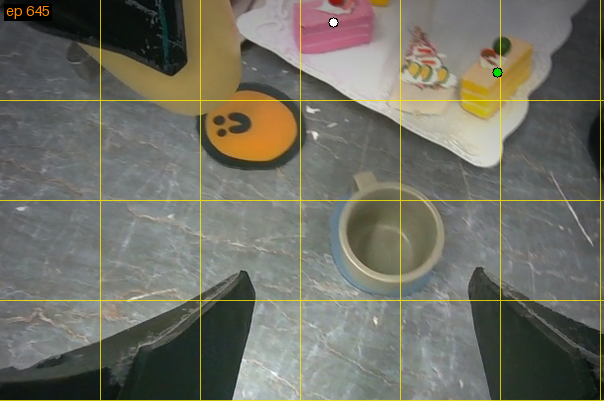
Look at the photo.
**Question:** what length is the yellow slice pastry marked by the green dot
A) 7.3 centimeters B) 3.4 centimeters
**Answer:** A

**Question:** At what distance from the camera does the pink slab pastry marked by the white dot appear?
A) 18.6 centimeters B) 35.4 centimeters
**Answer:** B

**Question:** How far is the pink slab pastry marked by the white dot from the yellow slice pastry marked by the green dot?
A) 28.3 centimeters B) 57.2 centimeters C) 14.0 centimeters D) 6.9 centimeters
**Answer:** C

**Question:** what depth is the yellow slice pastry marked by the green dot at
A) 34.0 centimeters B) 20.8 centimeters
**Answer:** A

